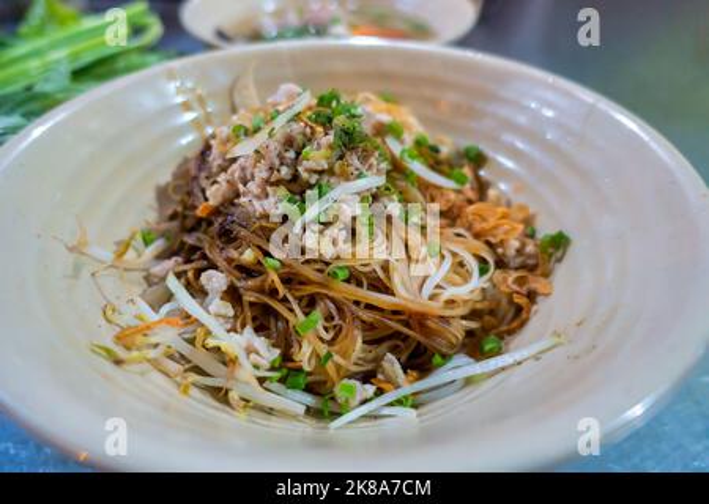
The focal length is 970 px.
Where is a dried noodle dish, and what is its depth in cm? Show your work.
Location: (331, 263)
Endpoints: (71, 249), (563, 254)
Apparent span = sqrt((563 - 71)^2 + (254 - 249)^2) = 492 px
Actual span: about 14.5 cm
Distance = focal length * actual span / apparent span = 970 * 14.5 / 492 = 28.6 cm
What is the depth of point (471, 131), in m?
0.339
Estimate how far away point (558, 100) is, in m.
0.319
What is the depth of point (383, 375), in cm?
28.1
